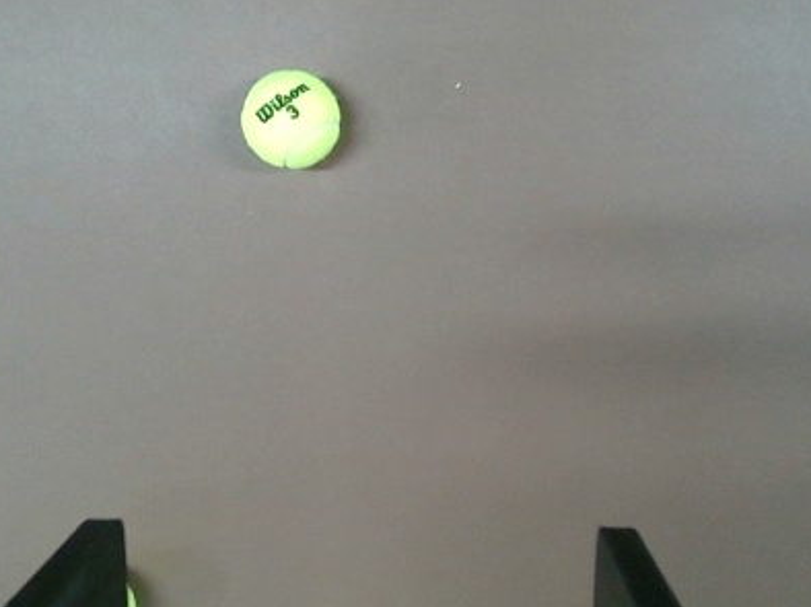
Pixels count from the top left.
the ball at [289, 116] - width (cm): 6.7
